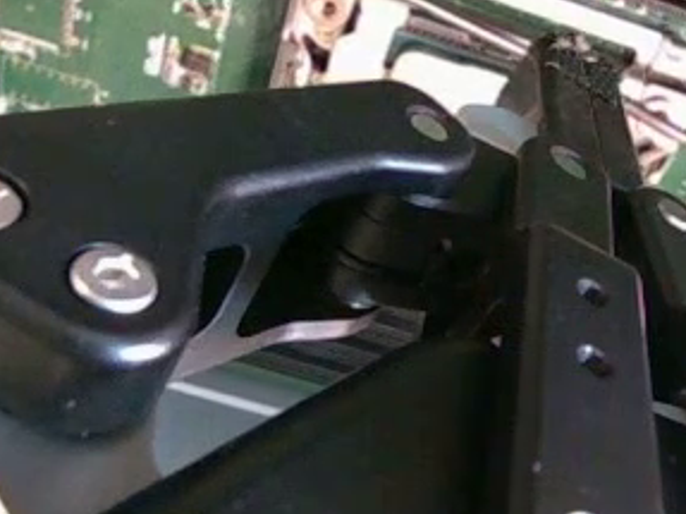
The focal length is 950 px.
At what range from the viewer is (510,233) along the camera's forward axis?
0.10m

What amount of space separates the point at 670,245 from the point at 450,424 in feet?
0.16

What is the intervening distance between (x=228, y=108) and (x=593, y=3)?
0.331ft

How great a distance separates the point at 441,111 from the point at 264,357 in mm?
140

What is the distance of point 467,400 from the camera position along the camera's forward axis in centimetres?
8.3

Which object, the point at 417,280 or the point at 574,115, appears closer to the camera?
the point at 417,280

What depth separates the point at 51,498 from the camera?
2.83 inches

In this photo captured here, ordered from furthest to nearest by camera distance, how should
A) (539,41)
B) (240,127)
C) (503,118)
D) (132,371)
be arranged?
1. (539,41)
2. (503,118)
3. (240,127)
4. (132,371)

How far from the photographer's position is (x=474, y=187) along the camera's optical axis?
0.12m

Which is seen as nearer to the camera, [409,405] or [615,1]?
[409,405]

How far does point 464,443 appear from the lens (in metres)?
0.08

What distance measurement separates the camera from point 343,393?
8.0 cm

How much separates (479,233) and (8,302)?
0.06 m

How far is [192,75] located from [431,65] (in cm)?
5.3

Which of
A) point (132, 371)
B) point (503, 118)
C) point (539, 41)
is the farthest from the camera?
point (539, 41)

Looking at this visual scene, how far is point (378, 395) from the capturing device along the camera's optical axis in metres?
0.08

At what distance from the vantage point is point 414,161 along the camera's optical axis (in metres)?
0.11

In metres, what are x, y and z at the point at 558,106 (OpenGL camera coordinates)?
(0.033, 0.023, -0.141)

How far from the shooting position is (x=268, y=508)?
0.07 metres

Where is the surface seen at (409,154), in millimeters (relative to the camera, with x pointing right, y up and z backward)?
(8, 12, -107)

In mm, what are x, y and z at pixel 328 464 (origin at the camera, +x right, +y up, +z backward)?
(-1, -15, -73)

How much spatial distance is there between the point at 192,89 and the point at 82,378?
0.462 feet

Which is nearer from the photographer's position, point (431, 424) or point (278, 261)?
point (431, 424)
